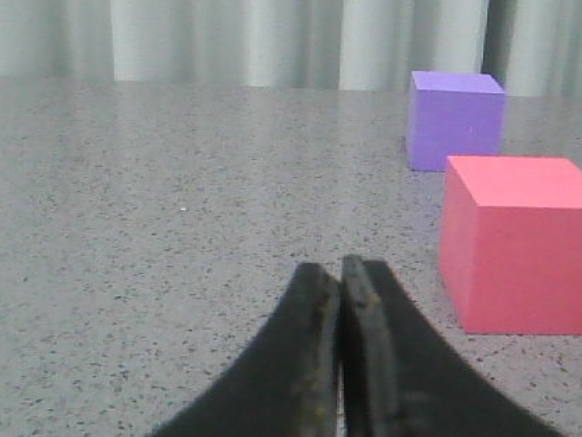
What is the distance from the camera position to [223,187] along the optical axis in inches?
17.65

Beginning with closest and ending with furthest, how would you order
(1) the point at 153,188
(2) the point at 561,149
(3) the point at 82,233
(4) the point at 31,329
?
(4) the point at 31,329
(3) the point at 82,233
(1) the point at 153,188
(2) the point at 561,149

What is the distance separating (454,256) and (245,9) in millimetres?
449

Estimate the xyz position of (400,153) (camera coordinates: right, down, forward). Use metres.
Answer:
(0.084, -0.049, 0.516)

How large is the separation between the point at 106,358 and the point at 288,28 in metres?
0.488

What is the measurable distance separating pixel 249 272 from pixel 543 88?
19.12 inches

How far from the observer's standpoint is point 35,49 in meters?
0.715

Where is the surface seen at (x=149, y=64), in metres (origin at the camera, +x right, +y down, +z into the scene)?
(-0.146, -0.160, 0.709)

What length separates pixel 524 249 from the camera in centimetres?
28.2

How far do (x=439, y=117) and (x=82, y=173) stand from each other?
0.802 ft

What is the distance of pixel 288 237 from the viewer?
1.253 feet

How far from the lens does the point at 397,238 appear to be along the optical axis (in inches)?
15.02

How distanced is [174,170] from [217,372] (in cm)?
22.6

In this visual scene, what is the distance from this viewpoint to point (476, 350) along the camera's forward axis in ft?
0.945

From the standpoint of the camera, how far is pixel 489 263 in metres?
0.286

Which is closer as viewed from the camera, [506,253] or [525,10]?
[506,253]

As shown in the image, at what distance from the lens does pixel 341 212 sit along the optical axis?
16.31 inches

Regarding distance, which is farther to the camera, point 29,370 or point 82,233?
point 82,233

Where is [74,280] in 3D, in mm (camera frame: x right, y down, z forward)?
(-102, 29, 338)

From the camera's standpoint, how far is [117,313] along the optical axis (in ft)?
1.022

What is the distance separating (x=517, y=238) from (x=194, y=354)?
0.140 metres

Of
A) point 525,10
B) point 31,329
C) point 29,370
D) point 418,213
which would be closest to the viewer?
point 29,370
